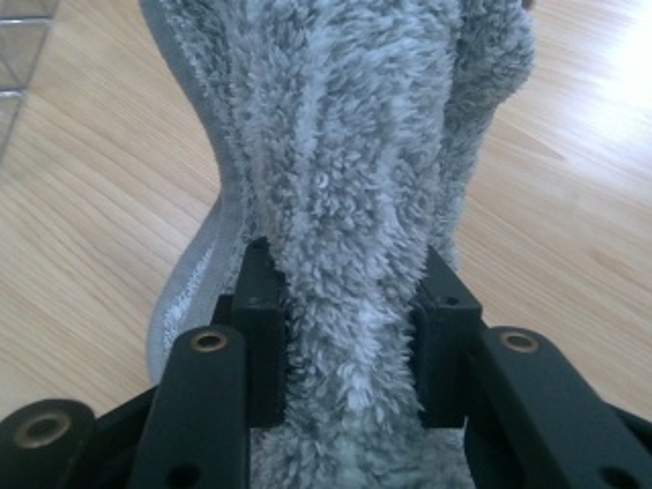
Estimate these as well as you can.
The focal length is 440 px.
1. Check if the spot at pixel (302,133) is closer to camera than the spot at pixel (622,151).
yes
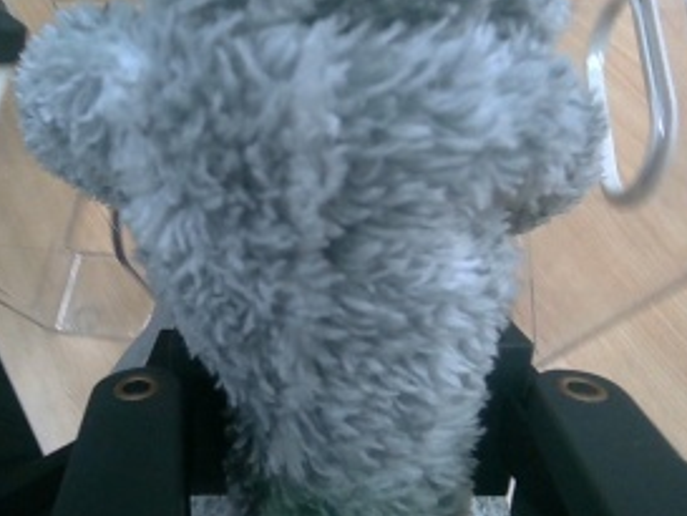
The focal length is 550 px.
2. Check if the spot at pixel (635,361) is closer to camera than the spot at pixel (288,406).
no
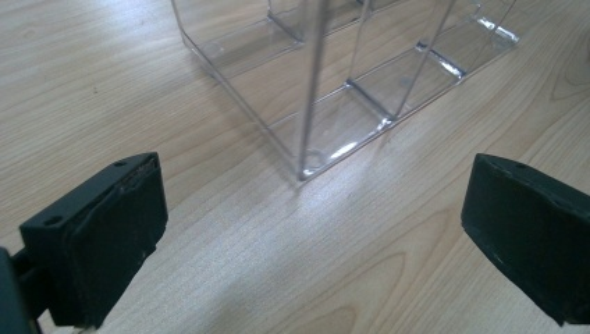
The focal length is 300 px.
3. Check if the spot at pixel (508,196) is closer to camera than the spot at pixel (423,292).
yes
